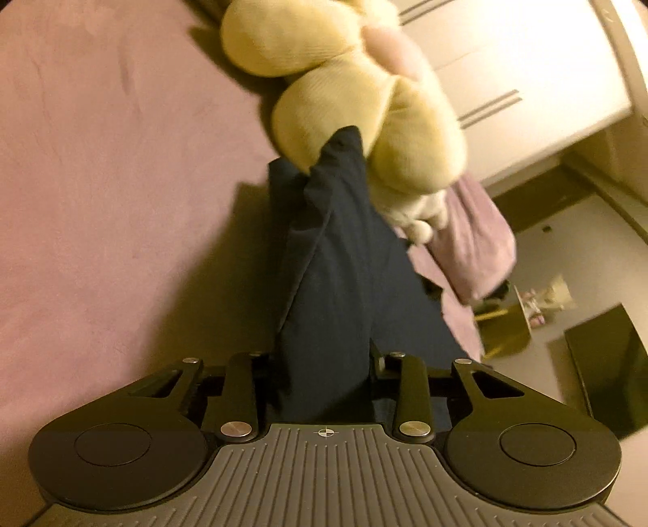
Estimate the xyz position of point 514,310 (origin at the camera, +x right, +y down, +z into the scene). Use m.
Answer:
(1.390, 0.297, 1.914)

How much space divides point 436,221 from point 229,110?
1.786 ft

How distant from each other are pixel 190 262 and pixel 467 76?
2.057 meters

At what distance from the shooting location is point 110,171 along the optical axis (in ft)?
0.512

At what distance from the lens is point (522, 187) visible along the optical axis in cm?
314.0

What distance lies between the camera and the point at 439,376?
9.1 centimetres

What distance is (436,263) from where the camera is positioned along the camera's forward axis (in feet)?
2.595

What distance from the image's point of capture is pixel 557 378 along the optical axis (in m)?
1.545

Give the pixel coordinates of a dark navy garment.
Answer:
(348, 260)

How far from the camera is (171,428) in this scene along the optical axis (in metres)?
0.056

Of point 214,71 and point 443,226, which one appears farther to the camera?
point 443,226

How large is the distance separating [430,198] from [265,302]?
496 mm

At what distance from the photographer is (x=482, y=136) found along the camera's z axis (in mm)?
1718

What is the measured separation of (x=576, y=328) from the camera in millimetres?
1587

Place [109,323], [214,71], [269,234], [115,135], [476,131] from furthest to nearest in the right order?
[476,131] > [214,71] > [269,234] > [115,135] > [109,323]

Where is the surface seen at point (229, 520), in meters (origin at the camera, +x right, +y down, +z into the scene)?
(-0.016, 0.042, 0.035)

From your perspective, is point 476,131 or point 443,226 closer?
point 443,226
